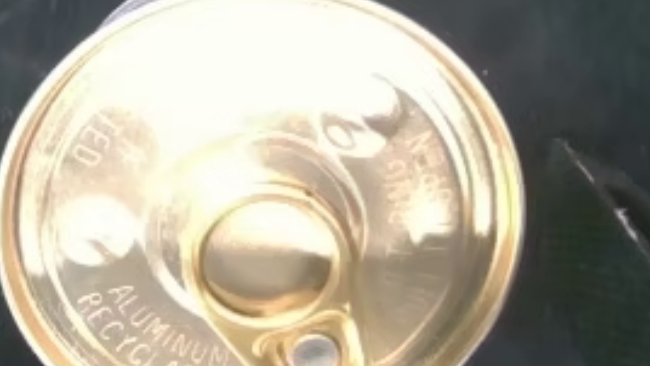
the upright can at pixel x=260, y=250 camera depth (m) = 0.09
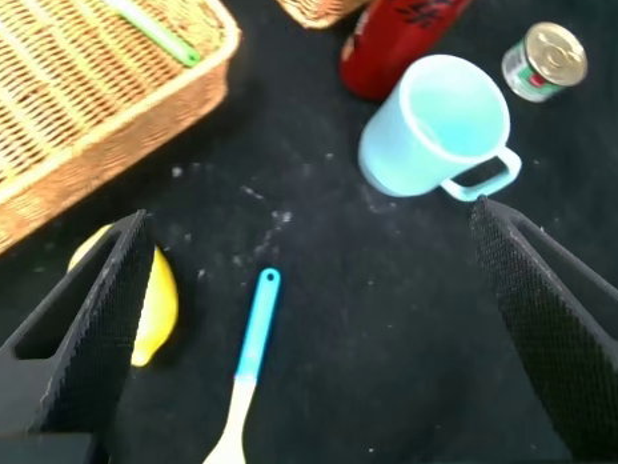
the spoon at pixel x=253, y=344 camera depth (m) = 0.29
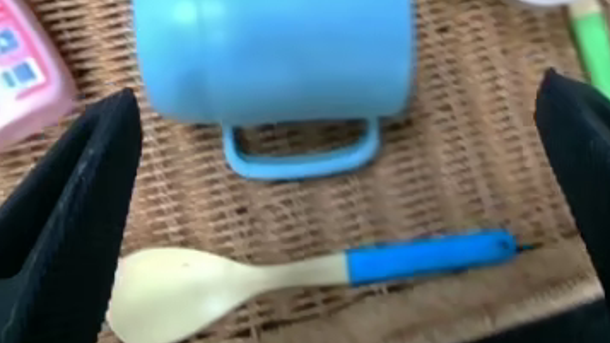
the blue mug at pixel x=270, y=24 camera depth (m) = 0.19
